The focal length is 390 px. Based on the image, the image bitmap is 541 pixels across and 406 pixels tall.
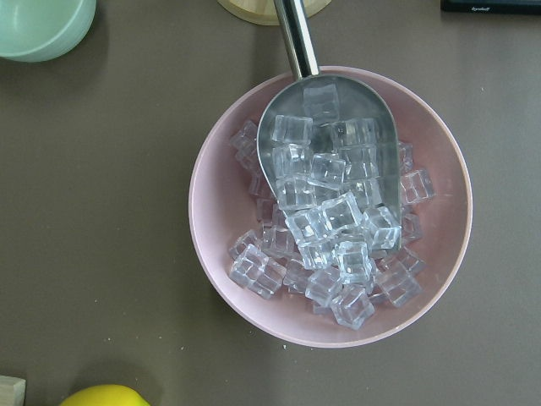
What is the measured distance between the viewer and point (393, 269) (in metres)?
0.294

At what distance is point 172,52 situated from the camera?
0.395m

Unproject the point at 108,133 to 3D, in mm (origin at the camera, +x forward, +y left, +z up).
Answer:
(395, 164, 69)

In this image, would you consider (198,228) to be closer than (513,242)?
Yes

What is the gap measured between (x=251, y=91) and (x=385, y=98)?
0.100 metres

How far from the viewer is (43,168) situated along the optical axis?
39.8cm

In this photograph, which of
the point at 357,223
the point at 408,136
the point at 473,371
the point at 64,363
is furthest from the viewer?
the point at 64,363

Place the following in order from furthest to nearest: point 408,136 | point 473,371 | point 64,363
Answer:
point 64,363, point 473,371, point 408,136

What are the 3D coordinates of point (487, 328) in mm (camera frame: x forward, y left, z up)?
(356, -197, -116)

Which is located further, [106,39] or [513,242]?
[106,39]

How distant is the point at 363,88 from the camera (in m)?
0.261

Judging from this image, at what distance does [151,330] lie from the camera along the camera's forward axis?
0.380 metres

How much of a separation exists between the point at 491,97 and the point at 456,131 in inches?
1.81

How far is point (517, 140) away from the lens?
0.363 m

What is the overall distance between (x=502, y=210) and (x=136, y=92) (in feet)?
1.216

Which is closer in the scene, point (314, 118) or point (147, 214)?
point (314, 118)

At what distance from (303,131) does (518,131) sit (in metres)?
0.219

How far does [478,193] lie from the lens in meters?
0.363

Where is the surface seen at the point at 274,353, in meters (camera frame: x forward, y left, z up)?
(0.369, -0.003, -0.143)

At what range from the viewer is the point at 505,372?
1.157 ft

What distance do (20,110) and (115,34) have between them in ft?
0.413

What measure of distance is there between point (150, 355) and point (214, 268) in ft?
0.500

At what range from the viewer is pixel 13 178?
1.311 feet
